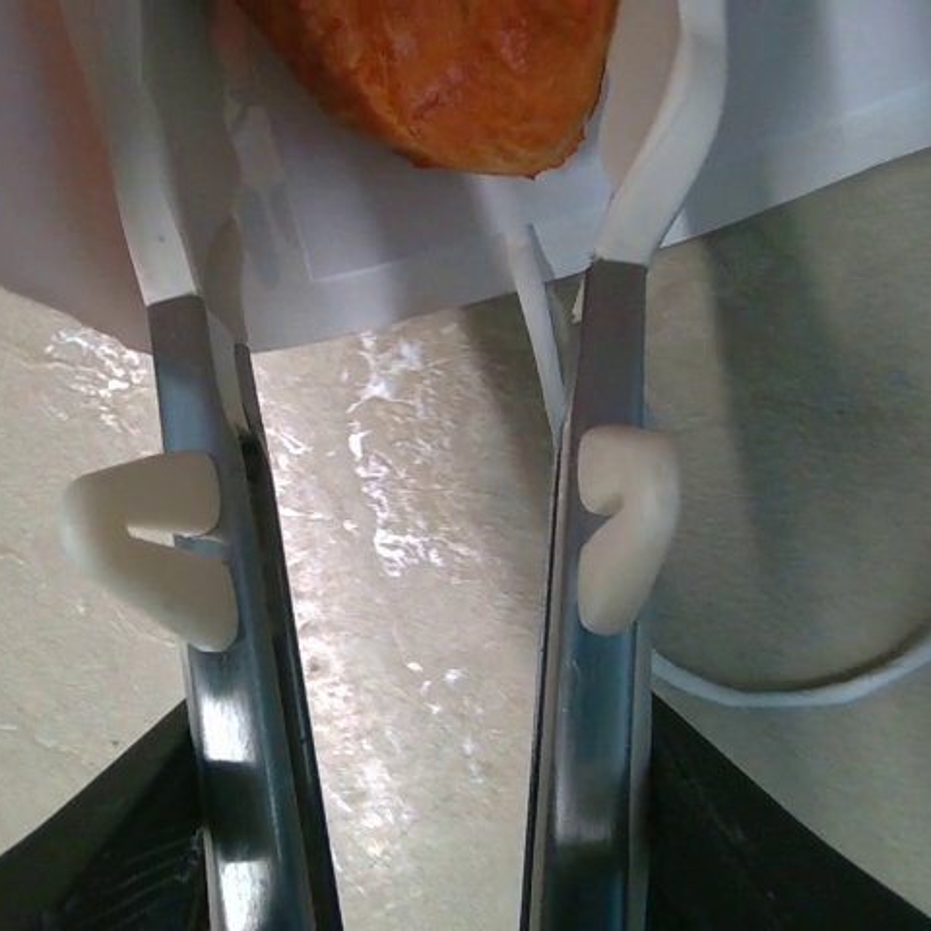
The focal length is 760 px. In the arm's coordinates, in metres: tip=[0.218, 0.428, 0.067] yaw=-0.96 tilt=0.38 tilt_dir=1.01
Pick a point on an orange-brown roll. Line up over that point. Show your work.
Orange-brown roll: at (447, 68)
Where the gripper would land: (464, 587)
Error right in the picture ~ 0.001 m
Error up in the picture ~ 0.085 m
Picture right, in the arm's axes = (cos(yaw), sin(yaw)) = (cos(-0.96), sin(-0.96)) = (0.574, -0.819)
Picture up, in the arm's axes = (-sin(yaw), cos(yaw)) = (0.819, 0.574)
Move = error right * picture right + error up * picture up = 0.001 * (0.574, -0.819) + 0.085 * (0.819, 0.574) = (0.070, 0.048) m
New position = tip + move = (0.218, 0.428) + (0.070, 0.048) = (0.288, 0.476) m
Length of the move = sqrt(0.070**2 + 0.048**2) = 0.085 m
Already lined up (within 0.02 m)? 0.085 >= 0.02, so no
